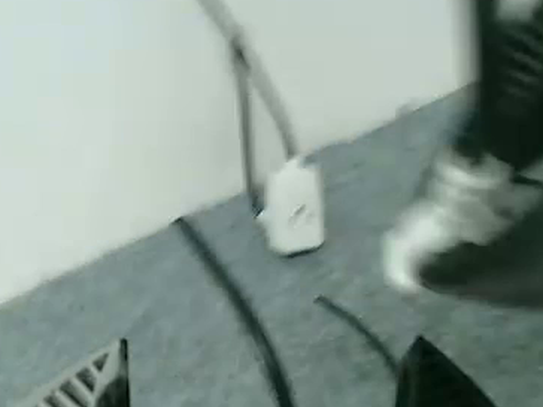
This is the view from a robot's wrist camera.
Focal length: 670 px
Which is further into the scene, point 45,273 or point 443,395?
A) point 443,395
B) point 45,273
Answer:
B
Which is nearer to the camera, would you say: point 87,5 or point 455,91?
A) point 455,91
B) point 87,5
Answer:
B
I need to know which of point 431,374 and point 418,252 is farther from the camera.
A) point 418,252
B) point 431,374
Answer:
A
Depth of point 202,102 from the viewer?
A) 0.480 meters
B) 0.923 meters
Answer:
A
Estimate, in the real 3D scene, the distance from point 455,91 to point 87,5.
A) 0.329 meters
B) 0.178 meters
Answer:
A
